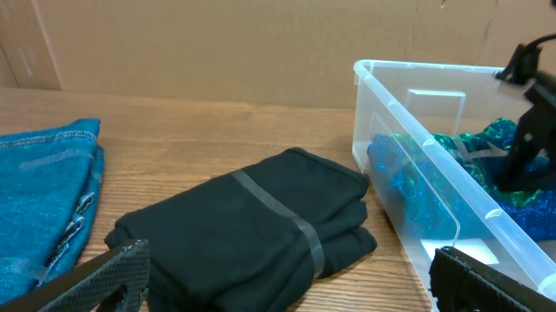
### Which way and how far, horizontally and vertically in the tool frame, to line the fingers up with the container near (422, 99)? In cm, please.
In the gripper frame, pointing the fingers straight at the container near (422, 99) calls for a shift of 19.6 cm right and 5.6 cm down.

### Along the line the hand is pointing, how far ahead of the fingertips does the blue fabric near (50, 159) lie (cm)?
21.7 cm forward.

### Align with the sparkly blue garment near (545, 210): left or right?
Going by the photo, right.

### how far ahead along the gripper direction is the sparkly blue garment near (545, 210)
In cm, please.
Estimated 17.5 cm.

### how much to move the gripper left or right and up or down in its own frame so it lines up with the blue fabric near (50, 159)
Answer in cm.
The gripper should go 26.6 cm left and 7.9 cm down.

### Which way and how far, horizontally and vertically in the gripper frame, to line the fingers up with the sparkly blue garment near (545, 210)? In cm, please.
Move 25.8 cm right and 11.5 cm down.

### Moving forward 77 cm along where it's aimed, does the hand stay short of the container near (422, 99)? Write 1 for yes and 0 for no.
0

